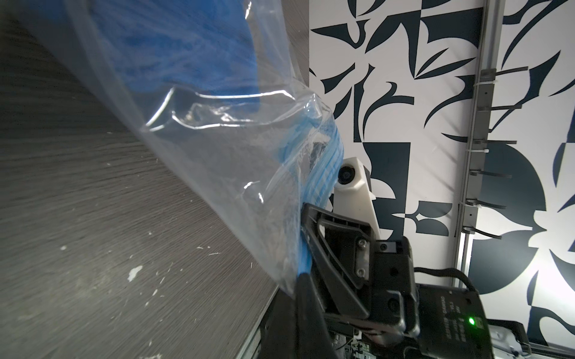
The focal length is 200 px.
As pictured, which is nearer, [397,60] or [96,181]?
[96,181]

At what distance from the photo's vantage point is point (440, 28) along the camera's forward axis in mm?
522

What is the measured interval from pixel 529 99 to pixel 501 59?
0.11 meters

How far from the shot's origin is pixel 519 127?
19.69 inches

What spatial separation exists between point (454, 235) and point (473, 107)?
33.4 centimetres

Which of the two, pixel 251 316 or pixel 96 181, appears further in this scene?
pixel 251 316

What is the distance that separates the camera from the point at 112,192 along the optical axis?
5.39 inches

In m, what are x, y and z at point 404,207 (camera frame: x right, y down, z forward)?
(0.340, 0.099, 0.619)

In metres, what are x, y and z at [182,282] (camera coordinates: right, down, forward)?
(-0.107, 0.099, 0.195)

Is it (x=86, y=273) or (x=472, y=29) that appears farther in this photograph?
(x=472, y=29)

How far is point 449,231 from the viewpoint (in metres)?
0.59

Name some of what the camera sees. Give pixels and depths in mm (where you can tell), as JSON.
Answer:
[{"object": "hooked side wall", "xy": [529, 124], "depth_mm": 493}, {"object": "vacuum bag", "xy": [217, 162]}]

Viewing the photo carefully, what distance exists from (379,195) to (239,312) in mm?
509

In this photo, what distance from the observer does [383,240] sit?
0.16 m

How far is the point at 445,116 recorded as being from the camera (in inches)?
21.56

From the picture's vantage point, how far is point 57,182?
0.11m

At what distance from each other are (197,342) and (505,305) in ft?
2.65

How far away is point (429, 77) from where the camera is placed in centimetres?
54.6
